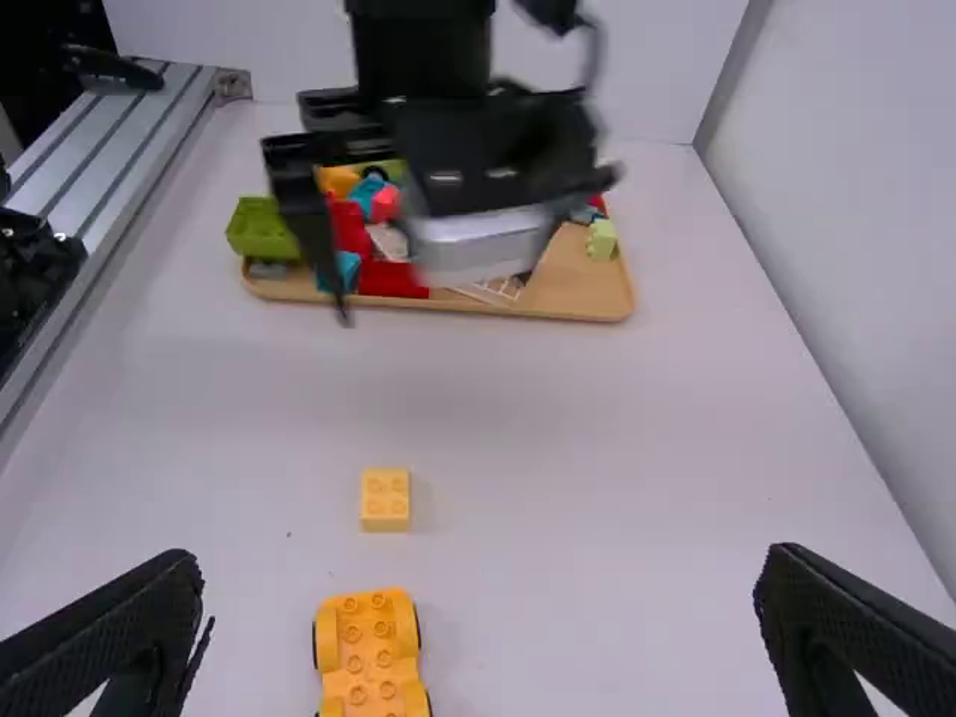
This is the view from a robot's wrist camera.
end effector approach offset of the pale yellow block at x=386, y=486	0.254 m.
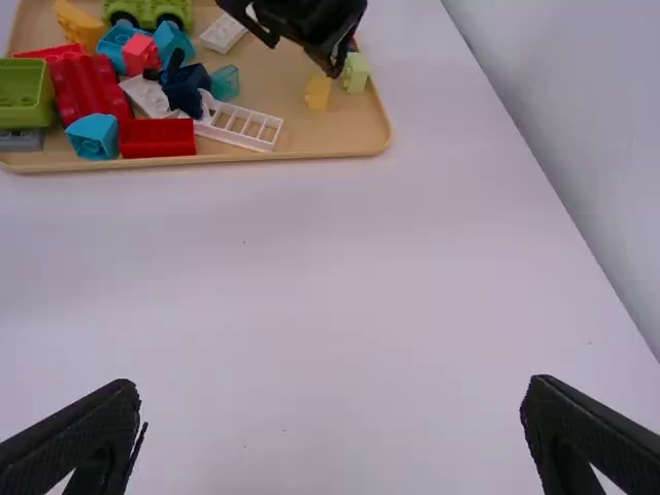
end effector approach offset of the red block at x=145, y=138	0.296 m.
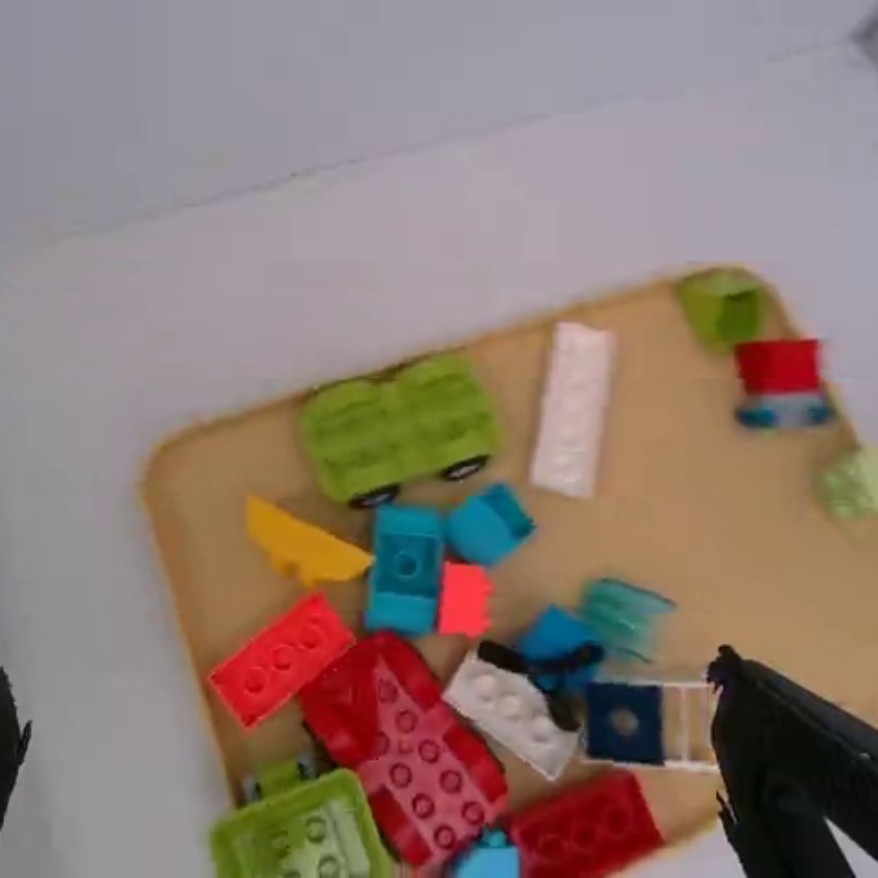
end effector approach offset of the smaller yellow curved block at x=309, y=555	0.202 m.
